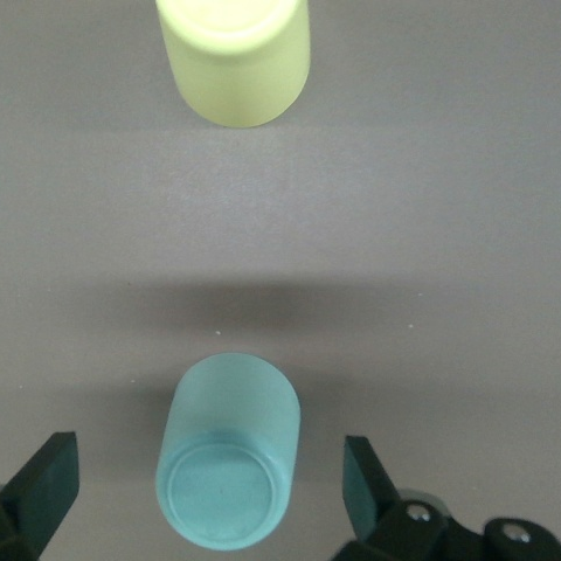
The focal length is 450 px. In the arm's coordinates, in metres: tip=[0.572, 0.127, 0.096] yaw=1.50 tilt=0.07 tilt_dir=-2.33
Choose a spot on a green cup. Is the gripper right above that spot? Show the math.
Green cup: pixel (227, 450)
Where the gripper would land: (220, 424)
Gap right in the picture ≈ 0.003 m
Gap up in the picture ≈ -0.008 m
Picture right, in the arm's axes = (cos(yaw), sin(yaw)) = (cos(1.50), sin(1.50)) = (0.071, 0.997)
Picture up, in the arm's axes = (-sin(yaw), cos(yaw)) = (-0.997, 0.071)
Move = gap right * picture right + gap up * picture up = 0.003 * (0.071, 0.997) + (-0.008) * (-0.997, 0.071) = (0.008, 0.002) m
Target = tip + move = (0.572, 0.127) + (0.008, 0.002) = (0.580, 0.129) m
Length of the move = sqrt(0.008^2 + 0.002^2) = 0.008 m
Lined up (within 0.02 m)? 0.008 < 0.02, so yes
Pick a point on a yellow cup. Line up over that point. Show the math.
Yellow cup: pixel (234, 59)
Where the gripper would land: (220, 424)
Gap right in the picture ≈ 0.008 m
Gap up in the picture ≈ 0.145 m
Picture right, in the arm's axes = (cos(yaw), sin(yaw)) = (cos(1.50), sin(1.50)) = (0.071, 0.997)
Picture up, in the arm's axes = (-sin(yaw), cos(yaw)) = (-0.997, 0.071)
Move = gap right * picture right + gap up * picture up = 0.008 * (0.071, 0.997) + 0.145 * (-0.997, 0.071) = (-0.144, 0.018) m
Target = tip + move = (0.572, 0.127) + (-0.144, 0.018) = (0.428, 0.145) m
Length of the move = sqrt((-0.144)^2 + 0.018^2) = 0.145 m
Lined up before moving (within 0.02 m)? 0.145 >= 0.02, so no
